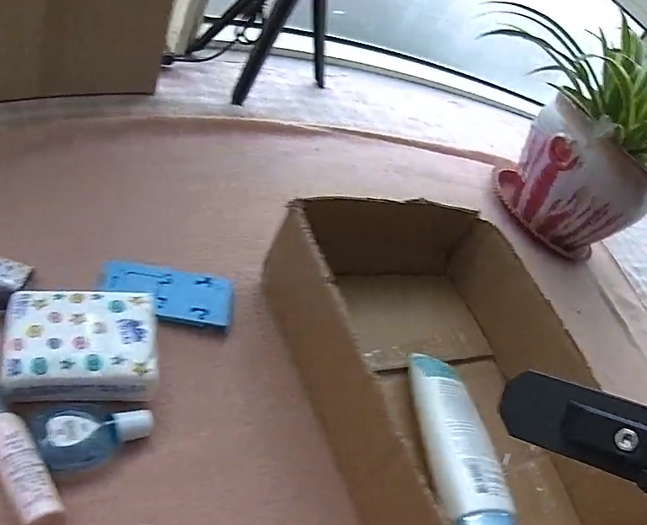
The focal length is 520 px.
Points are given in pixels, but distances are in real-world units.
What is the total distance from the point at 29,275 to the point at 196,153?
0.187 m

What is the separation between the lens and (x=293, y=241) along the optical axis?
30.0 cm

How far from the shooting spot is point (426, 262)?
40.4cm

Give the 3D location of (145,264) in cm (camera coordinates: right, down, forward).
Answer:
(-10.9, -0.2, 31.2)

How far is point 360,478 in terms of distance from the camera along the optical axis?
24.5 centimetres

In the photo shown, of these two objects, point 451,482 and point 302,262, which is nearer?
point 451,482

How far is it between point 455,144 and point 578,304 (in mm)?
259

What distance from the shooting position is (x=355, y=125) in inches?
22.21

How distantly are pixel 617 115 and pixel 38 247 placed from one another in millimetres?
540

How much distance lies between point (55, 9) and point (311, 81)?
1.064 ft

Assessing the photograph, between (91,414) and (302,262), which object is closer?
(91,414)

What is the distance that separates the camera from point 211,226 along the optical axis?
360 mm

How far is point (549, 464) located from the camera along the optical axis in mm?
303

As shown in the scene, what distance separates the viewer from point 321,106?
57.1cm

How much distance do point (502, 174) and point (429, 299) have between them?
0.967ft

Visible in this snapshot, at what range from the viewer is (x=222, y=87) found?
52.4 cm

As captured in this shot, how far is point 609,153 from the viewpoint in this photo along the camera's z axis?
46.5 cm

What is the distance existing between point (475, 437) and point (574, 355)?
0.103 metres

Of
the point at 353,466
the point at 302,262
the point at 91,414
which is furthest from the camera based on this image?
the point at 302,262

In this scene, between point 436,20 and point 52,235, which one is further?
point 436,20

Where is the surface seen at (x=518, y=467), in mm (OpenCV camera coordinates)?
(125, 122, 293)

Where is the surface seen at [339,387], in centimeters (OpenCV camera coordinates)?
(0.9, 6.4, 26.3)

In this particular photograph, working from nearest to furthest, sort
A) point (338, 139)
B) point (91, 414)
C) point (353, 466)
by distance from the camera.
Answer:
1. point (91, 414)
2. point (353, 466)
3. point (338, 139)
